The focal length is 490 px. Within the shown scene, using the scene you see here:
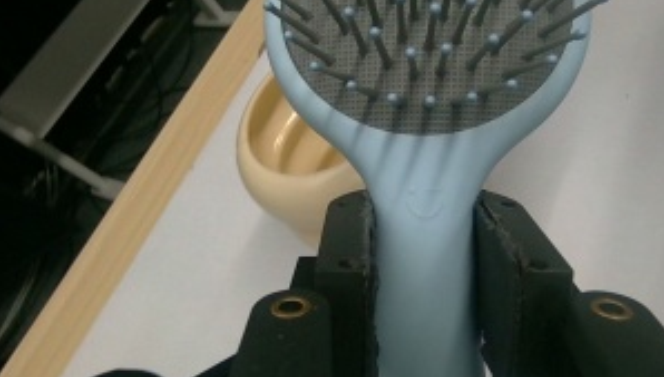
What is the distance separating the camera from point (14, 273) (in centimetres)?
147.4

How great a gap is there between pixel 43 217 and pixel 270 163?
134.5 cm

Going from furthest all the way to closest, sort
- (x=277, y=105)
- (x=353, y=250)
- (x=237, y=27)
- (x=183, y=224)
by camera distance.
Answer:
1. (x=237, y=27)
2. (x=183, y=224)
3. (x=277, y=105)
4. (x=353, y=250)

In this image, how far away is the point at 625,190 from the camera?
228 millimetres

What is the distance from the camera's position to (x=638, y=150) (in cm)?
23.5

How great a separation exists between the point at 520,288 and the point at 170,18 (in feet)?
7.417

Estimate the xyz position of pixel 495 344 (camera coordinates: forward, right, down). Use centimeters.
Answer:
(8.2, 2.9, 2.7)

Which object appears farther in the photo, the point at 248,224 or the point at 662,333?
the point at 248,224

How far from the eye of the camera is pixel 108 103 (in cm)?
197.3

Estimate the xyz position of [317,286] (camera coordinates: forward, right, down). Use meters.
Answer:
(0.076, -0.002, 0.015)

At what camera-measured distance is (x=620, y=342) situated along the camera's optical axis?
59 millimetres

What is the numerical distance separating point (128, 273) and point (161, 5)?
1935 millimetres

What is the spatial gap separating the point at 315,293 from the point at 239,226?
0.886ft

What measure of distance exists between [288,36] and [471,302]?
65 mm

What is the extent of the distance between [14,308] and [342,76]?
1.792 m

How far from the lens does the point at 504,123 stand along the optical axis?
9.5 centimetres

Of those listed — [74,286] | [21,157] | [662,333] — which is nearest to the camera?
[662,333]

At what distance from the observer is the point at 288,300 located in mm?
73

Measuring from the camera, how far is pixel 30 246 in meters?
1.421

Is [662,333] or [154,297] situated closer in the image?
[662,333]

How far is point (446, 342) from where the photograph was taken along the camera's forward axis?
0.292 ft

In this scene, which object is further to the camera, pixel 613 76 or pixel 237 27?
pixel 237 27

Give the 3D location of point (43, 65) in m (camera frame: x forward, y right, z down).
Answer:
(1.520, -0.847, -0.361)
